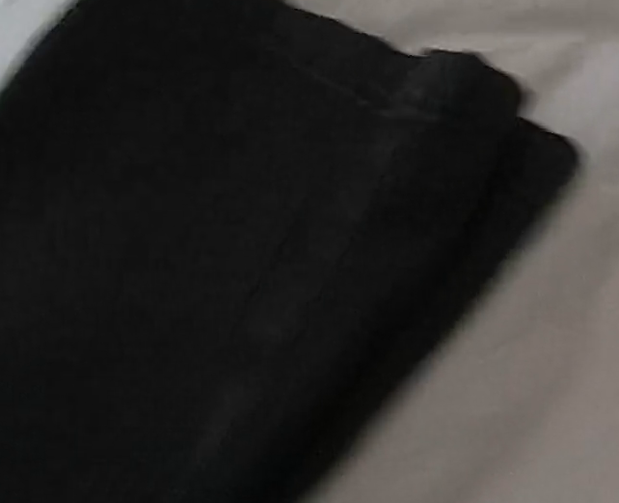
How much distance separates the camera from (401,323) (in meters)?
0.149

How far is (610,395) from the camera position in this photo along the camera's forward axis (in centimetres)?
13.6

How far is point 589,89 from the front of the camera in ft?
0.568

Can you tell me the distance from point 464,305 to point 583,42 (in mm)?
109

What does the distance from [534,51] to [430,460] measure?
13.6cm

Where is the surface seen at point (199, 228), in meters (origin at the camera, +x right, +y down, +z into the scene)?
(-0.031, -0.007, 0.170)

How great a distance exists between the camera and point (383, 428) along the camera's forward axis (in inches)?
5.62

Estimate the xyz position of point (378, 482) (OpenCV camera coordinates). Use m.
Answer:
(0.019, 0.055, 0.138)

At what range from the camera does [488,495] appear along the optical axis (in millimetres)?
133

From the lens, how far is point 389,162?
0.531 ft

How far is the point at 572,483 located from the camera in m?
0.129

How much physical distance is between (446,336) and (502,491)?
41 millimetres

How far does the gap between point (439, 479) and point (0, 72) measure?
0.265 meters

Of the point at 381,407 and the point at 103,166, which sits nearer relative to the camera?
the point at 381,407

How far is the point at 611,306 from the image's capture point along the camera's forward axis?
0.145 meters

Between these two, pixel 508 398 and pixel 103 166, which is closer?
pixel 508 398

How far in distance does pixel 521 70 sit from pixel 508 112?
0.076 feet

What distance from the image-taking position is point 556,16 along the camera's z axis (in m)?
0.189

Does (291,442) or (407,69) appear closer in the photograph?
(291,442)

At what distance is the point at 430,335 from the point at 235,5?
14.2cm

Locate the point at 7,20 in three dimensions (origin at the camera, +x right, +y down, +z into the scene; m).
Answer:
(-0.152, -0.139, 0.283)
